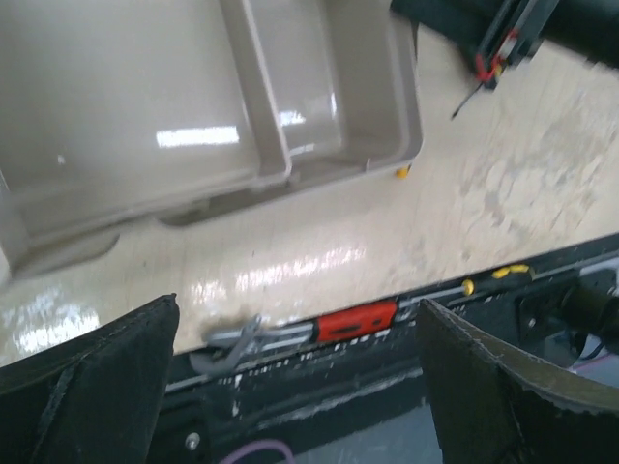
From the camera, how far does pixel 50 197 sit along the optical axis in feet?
1.080

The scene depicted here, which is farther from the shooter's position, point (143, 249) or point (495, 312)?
point (495, 312)

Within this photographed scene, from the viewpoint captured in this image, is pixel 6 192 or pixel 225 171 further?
pixel 225 171

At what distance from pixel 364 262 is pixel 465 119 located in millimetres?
203

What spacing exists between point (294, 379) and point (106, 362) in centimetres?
36.0

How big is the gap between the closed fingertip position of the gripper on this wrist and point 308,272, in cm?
27.7

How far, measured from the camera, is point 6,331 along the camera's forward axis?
0.331 m

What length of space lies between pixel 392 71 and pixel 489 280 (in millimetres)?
313

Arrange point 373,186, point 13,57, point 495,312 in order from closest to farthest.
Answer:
point 13,57 < point 373,186 < point 495,312

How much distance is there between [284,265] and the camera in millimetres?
414

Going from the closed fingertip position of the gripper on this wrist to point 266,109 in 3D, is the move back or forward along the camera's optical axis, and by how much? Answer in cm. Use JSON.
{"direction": "forward", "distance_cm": 21.0}

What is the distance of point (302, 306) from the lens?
0.428m

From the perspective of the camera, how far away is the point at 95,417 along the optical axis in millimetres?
91

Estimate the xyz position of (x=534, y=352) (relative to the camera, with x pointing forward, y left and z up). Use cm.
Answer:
(56.3, -31.2, -16.7)

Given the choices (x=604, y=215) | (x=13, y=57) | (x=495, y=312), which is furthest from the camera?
(x=604, y=215)

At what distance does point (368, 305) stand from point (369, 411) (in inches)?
4.93

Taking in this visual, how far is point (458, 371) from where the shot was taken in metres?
0.102

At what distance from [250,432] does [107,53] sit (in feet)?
1.210

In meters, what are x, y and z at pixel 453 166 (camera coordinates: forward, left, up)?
(0.474, -0.166, 0.075)

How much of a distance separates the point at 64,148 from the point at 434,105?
35.9 cm

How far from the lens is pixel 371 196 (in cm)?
44.0

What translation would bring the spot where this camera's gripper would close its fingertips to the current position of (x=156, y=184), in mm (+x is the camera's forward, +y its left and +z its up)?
(209, 126, 66)

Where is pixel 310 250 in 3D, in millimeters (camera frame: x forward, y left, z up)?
(422, -2, -19)

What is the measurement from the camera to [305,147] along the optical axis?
404mm

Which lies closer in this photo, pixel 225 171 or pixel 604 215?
pixel 225 171

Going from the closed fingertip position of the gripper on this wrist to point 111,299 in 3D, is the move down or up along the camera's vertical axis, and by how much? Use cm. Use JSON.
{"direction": "down", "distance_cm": 3.2}

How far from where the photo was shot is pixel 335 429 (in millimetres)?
457
